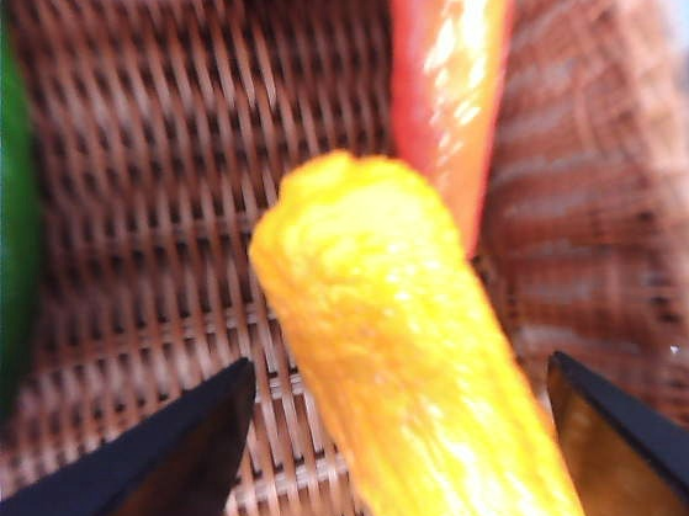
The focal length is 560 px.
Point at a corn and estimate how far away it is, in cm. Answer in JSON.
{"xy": [406, 371], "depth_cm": 11.2}
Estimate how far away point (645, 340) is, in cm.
12.9
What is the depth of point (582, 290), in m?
0.143
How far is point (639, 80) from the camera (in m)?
0.122
